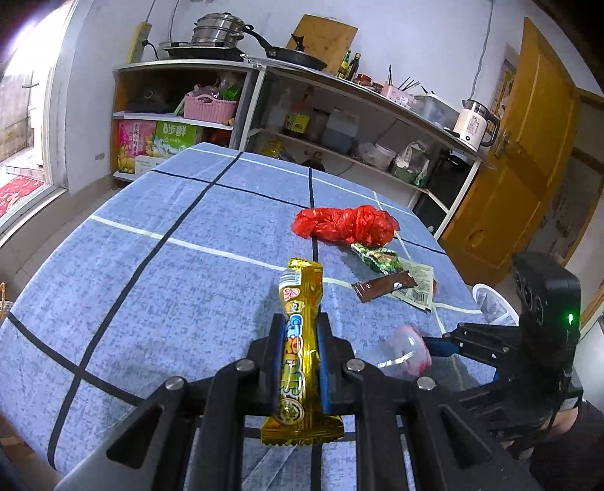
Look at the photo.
(1) Does point (361, 176) lie beyond 0.72 m of the camera?
Solution: Yes
(2) Point to the gold snack wrapper, then give the depth in metres. It may not be in the frame, in which case answer 'absent'.
Solution: (300, 340), 0.10 m
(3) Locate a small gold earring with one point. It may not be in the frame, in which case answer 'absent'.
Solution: absent
(4) Point (204, 336) is how far from the camera? A rough figure will do. Reply in plain English.
Solution: From the viewpoint of this photo, point (204, 336) is 0.15 m away.
